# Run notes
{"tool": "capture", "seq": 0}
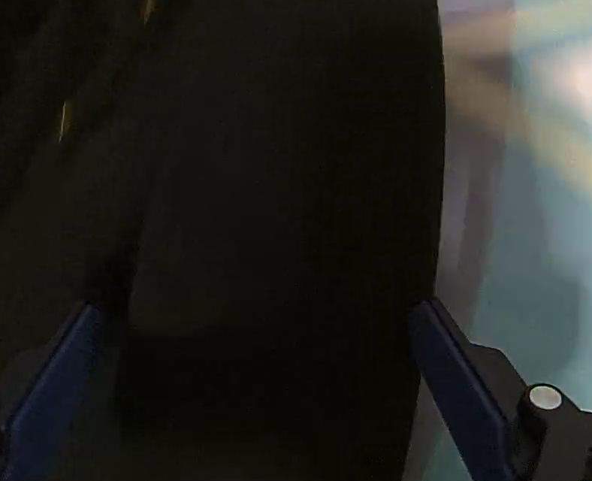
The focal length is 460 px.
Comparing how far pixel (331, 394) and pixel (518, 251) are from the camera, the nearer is pixel (331, 394).
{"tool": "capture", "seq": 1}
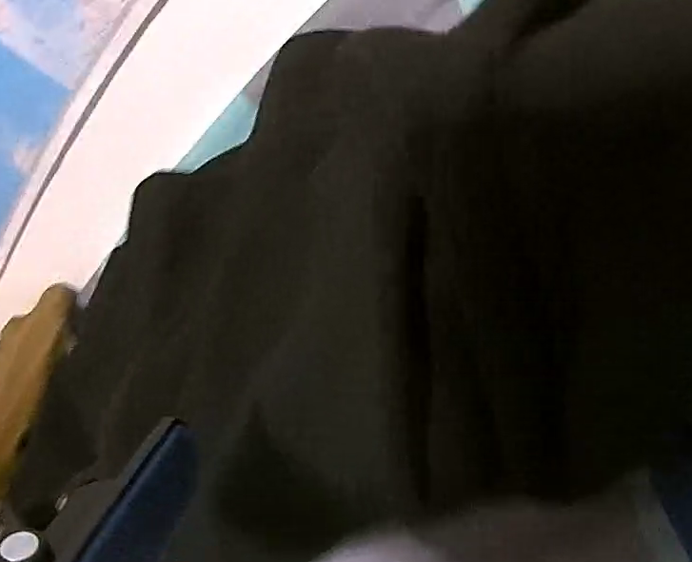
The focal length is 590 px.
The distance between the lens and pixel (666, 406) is 10 cm.
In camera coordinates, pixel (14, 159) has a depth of 49 cm.
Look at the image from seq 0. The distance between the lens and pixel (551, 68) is 16 cm.
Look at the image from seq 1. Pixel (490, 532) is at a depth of 14 cm.
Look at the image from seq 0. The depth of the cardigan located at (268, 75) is 14 cm.
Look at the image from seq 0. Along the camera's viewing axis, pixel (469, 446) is 8 cm out.
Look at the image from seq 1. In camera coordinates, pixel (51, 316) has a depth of 56 cm.
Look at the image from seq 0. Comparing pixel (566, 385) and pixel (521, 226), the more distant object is pixel (521, 226).
